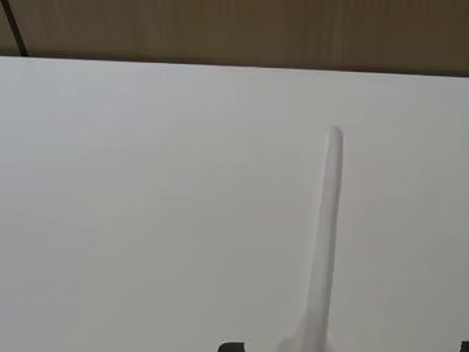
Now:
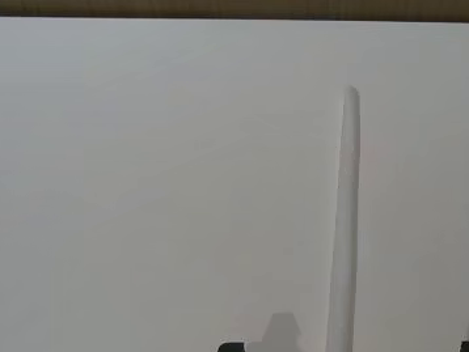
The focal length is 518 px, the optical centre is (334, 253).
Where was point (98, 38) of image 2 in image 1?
[115, 77]
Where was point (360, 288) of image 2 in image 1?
[334, 296]
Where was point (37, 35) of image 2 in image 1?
[61, 72]
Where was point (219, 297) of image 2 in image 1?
[210, 299]
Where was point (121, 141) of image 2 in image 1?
[130, 165]
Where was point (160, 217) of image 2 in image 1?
[162, 230]
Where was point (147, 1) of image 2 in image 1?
[160, 47]
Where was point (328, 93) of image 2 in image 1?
[315, 132]
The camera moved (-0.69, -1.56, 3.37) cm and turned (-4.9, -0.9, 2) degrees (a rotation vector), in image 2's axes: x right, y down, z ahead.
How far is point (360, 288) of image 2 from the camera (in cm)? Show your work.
Match in image 1: (334, 296)
Lens distortion: small
Corrected for the turn = (334, 296) rotated by (4.9, 0.9, -2) degrees = (343, 251)
Disparity in y = 251 - 288 = -37 px
Pixels from centre = 251 - 253 = -2 px
Depth = (focal length * move down - pixels from centre * move ahead) / disparity = (518 * (-1.56) - (-2) * 3.37) / (-37) = (-808.08 - (-6.74)) / (-37) = -801.34 / (-37) = 21.7 cm
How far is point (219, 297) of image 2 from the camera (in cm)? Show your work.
Match in image 1: (210, 299)
Lens distortion: small
Corrected for the turn = (210, 299) rotated by (4.9, 0.9, -2) degrees = (220, 259)
Disparity in y = 259 - 297 = -38 px
Pixels from centre = 259 - 253 = 6 px
Depth = (focal length * move down - pixels from centre * move ahead) / disparity = (518 * (-1.56) - 6 * 3.37) / (-38) = (-808.08 - 20.22) / (-38) = -828.3 / (-38) = 21.8 cm
